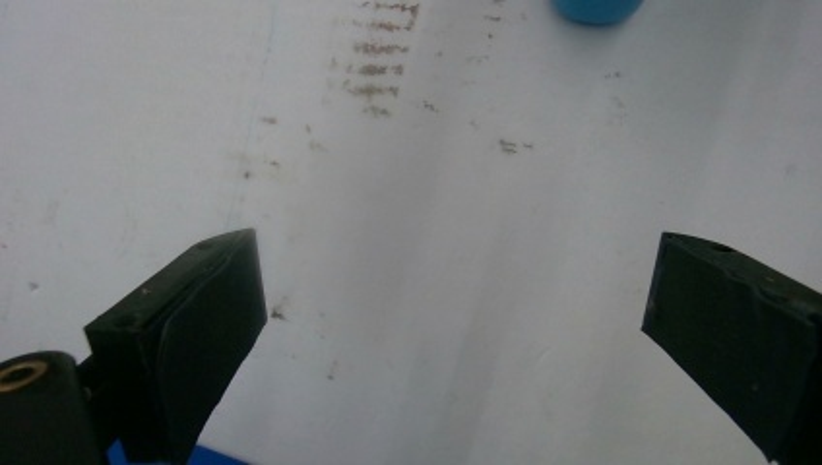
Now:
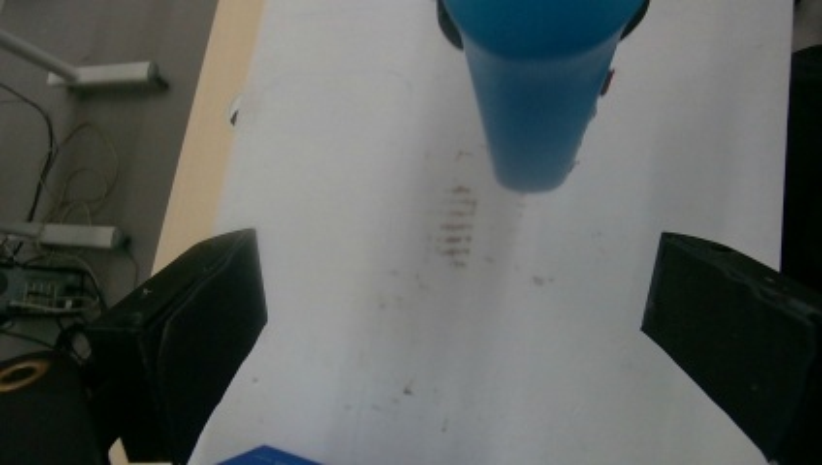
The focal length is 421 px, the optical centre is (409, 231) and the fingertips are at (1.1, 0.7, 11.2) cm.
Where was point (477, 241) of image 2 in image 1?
[413, 75]
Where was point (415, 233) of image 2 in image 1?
[311, 56]
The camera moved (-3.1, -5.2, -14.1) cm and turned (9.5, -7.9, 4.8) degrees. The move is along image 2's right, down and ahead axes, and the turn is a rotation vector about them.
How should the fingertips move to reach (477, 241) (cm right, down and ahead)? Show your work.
Same point in image 1: (413, 75)
Lens distortion: small
Corrected for the turn = (413, 75) rotated by (-9.5, 7.9, -4.8) degrees = (460, 147)
Parallax in y = 147 - 241 = -94 px
Pixels from centre = 147 - 231 = -84 px
Depth = (focal length * move down - pixels from centre * move ahead) / parallax = (421 * (-5.2) - (-84) * (-14.1)) / (-94) = (-2189.2 - 1184.4) / (-94) = -3373.6 / (-94) = 35.9 cm
Right of the camera = (x - centre x) * depth / focal length = (477 - 409) * 35.9 / 421 = 5.8 cm
Down from the camera = (y - centre y) * depth / focal length = (241 - 231) * 35.9 / 421 = 0.9 cm
Offset = (right, down, depth) - fingertips = (5.8, 0.9, 35.9) - (1.1, 0.7, 11.2) = (4.7, 0.2, 24.7) cm
Is that point where the fingertips would close? no
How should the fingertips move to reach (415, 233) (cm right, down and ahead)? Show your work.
Same point in image 1: (311, 56)
Lens distortion: small
Corrected for the turn = (311, 56) rotated by (-9.5, 7.9, -4.8) degrees = (364, 142)
Parallax in y = 142 - 233 = -91 px
Pixels from centre = 142 - 231 = -89 px
Depth = (focal length * move down - pixels from centre * move ahead) / parallax = (421 * (-5.2) - (-89) * (-14.1)) / (-91) = (-2189.2 - 1254.9) / (-91) = -3444.1 / (-91) = 37.8 cm
Right of the camera = (x - centre x) * depth / focal length = (415 - 409) * 37.8 / 421 = 0.5 cm
Down from the camera = (y - centre y) * depth / focal length = (233 - 231) * 37.8 / 421 = 0.2 cm
Offset = (right, down, depth) - fingertips = (0.5, 0.2, 37.8) - (1.1, 0.7, 11.2) = (-0.6, -0.5, 26.6) cm
Is that point where the fingertips would close? no
